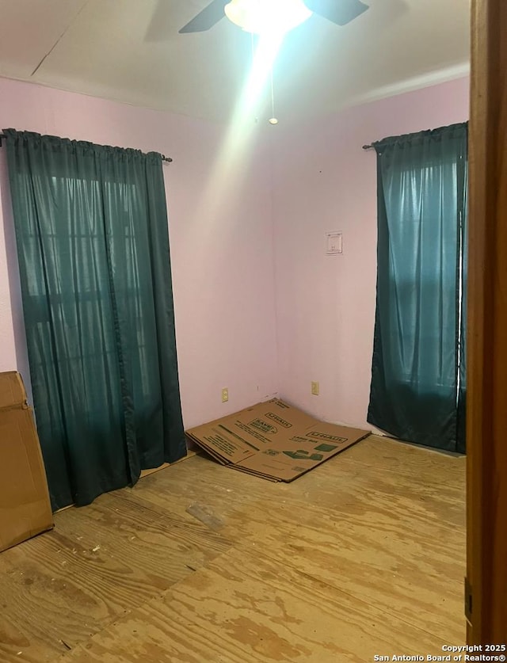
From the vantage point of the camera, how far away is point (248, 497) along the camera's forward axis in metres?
2.96

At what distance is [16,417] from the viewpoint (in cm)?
260

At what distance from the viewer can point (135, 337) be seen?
3209 millimetres

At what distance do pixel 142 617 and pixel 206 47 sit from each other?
8.83ft

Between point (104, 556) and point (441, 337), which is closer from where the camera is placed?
point (104, 556)

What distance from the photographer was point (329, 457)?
3.44 m

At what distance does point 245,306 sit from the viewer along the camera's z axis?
4090mm

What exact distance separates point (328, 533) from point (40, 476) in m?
1.56

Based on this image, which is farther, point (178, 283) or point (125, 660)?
point (178, 283)

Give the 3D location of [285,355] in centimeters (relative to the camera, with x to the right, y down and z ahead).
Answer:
(28, 21, 434)

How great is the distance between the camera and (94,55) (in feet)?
8.33

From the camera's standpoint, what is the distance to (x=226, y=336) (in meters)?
3.96

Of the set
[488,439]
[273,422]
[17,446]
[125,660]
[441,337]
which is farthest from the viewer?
[273,422]

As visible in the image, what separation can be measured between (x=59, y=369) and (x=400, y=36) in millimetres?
2569

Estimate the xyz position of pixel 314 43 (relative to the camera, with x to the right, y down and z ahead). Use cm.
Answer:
(32, -150, 257)

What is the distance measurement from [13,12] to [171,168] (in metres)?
1.47

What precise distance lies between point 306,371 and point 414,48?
2.45 m

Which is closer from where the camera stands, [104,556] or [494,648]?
[494,648]

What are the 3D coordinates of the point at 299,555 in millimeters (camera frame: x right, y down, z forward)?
(217, 1068, 2354)

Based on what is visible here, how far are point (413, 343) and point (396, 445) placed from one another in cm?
76

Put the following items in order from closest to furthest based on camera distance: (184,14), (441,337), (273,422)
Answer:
(184,14) < (441,337) < (273,422)

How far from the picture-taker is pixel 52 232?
2801 millimetres

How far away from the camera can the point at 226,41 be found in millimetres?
2490
